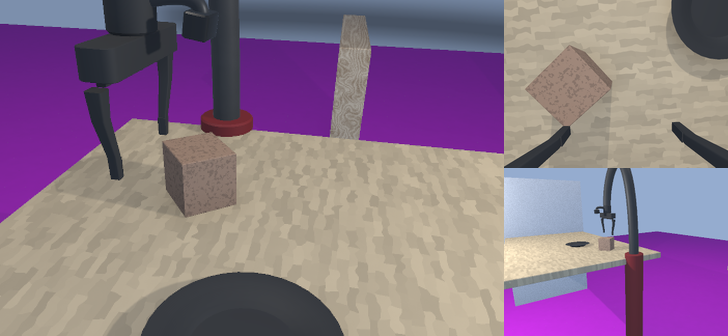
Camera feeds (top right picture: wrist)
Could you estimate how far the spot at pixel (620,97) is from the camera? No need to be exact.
8 in
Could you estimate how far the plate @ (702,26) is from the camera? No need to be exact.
7 in
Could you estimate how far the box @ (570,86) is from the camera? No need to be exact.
5 in
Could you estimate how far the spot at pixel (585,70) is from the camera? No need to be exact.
5 in
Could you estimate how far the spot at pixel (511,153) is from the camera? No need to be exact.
9 in
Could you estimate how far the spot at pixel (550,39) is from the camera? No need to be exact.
8 in
